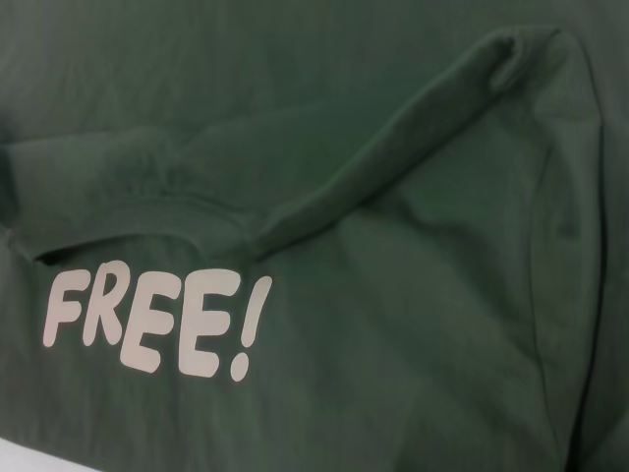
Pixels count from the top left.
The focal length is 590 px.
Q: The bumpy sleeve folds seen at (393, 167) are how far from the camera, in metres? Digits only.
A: 0.260
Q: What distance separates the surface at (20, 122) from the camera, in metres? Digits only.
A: 0.467
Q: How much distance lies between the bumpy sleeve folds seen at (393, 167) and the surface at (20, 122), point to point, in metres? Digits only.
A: 0.342
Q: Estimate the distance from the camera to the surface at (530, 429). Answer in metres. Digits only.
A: 0.209
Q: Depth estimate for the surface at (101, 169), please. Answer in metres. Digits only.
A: 0.391
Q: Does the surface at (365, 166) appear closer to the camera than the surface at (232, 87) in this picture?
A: yes
